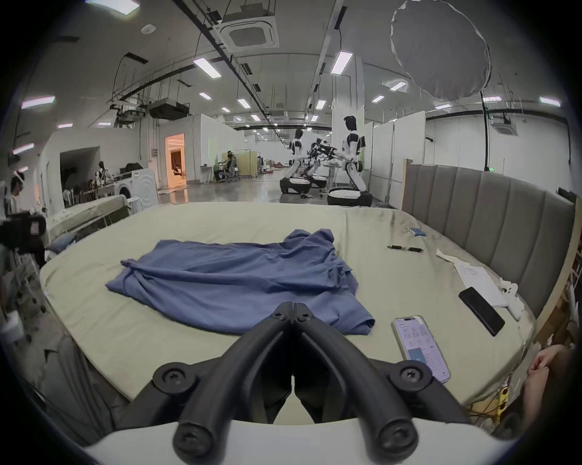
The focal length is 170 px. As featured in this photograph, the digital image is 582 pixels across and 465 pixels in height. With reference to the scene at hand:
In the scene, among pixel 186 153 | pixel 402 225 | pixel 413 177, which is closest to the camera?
pixel 402 225

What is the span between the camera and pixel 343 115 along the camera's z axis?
5.000 metres

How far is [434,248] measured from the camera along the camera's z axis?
527mm

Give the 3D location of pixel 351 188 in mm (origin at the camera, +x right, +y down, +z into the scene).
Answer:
(995, -726, 2670)

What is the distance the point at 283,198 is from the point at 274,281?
3.511 m

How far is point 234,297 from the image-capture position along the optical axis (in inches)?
12.75

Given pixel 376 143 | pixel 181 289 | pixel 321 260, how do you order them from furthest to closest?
pixel 376 143, pixel 321 260, pixel 181 289

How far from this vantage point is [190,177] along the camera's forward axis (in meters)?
6.481

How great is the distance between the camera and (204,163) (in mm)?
6498

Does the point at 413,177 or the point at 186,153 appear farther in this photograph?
the point at 186,153

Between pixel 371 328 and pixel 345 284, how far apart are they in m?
0.113

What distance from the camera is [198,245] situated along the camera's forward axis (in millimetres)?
525

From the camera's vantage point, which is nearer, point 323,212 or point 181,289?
point 181,289

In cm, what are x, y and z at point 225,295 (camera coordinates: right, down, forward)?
(-13.6, 13.0, 32.5)

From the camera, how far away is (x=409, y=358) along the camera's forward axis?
0.176 meters

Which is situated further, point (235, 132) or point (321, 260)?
point (235, 132)

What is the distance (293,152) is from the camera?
3.715 m

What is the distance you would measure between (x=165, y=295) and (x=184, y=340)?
0.433ft

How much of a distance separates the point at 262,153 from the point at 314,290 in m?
8.442

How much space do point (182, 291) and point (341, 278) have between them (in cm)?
34.6

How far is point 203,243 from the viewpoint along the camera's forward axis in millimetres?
541

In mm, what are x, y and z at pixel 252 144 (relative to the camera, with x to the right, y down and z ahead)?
(-1848, -4295, 7597)

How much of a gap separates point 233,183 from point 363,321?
6807 mm
